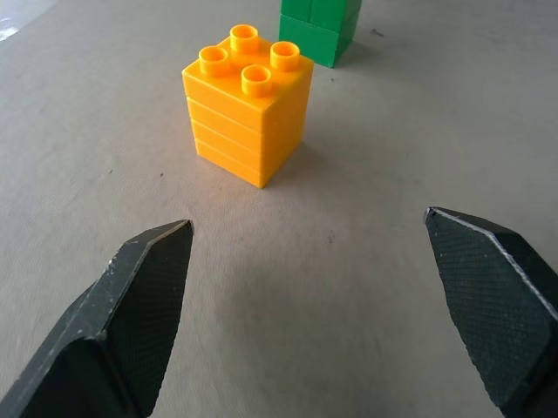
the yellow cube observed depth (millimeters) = 111
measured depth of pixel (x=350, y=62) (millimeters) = 177
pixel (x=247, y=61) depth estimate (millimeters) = 119
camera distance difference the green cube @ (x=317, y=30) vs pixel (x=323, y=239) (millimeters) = 45
